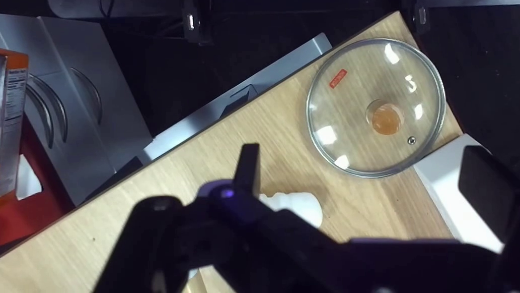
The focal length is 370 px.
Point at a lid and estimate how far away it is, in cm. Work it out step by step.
Location: (354, 106)
Opposite edges: (324, 158), (426, 57)
Span in the image = √((426 − 324)² + (158 − 57)²) = 144 px
Physical span ≈ 17.8 cm
Distance = focal length × physical span / span in the image = 370 × 17.8 / 144 = 45.7 cm
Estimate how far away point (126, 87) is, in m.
1.160
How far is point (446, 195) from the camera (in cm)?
43.7
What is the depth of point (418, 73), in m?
0.464
